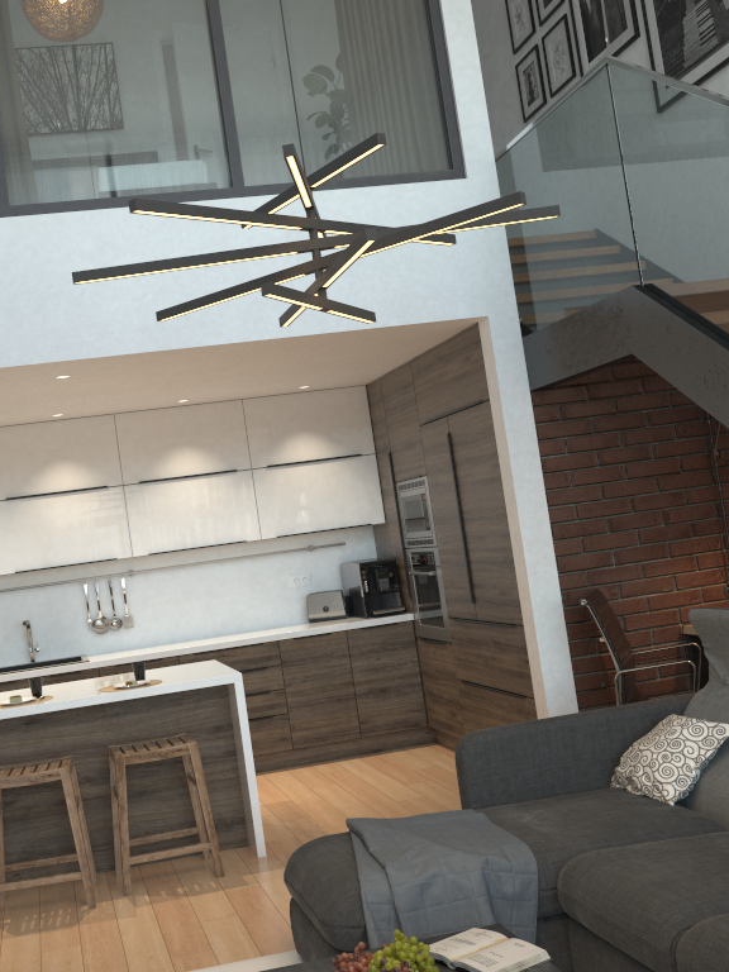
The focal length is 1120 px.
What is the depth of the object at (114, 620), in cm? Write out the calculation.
Opposite edges: (108, 578), (117, 629)
Real size ≈ 34.4 cm
Apparent size = √((117 − 108)² + (629 − 578)²) = 52 px
Distance = focal length × real size ÷ apparent size = 1120 × 34.4 ÷ 52 = 740.9 cm
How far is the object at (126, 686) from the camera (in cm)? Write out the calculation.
Opposite edges: (99, 689), (161, 682)
Real size ≈ 29.8 cm
Apparent size = √((161 − 99)² + (689 − 682)²) = 62 px
Distance = focal length × real size ÷ apparent size = 1120 × 29.8 ÷ 62 = 538.3 cm
